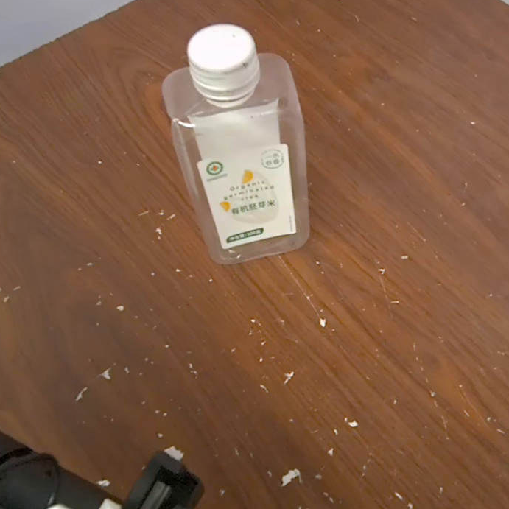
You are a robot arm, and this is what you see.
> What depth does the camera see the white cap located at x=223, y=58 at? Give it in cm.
approx. 28.4 cm
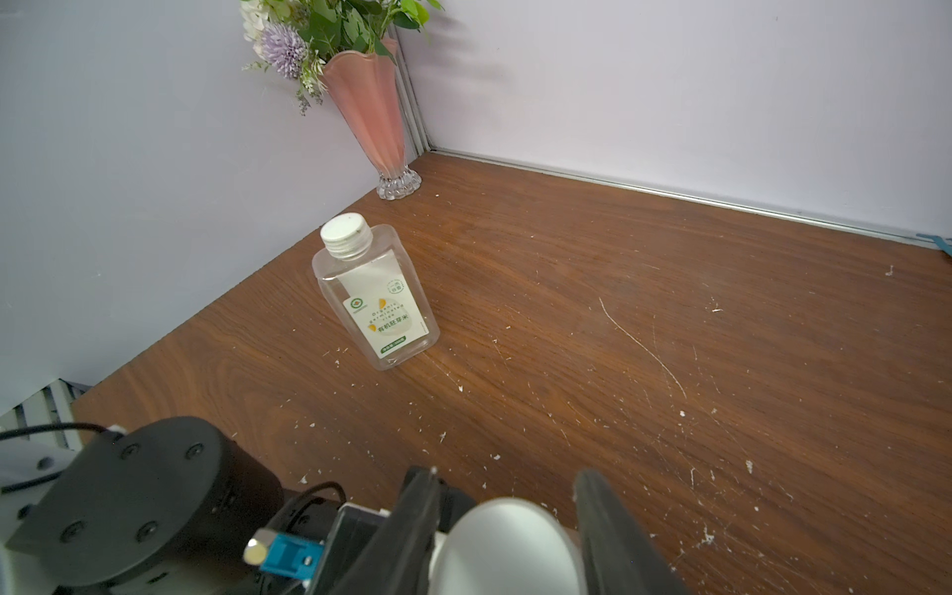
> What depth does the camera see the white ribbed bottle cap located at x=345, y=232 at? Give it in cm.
approx. 29.8 cm
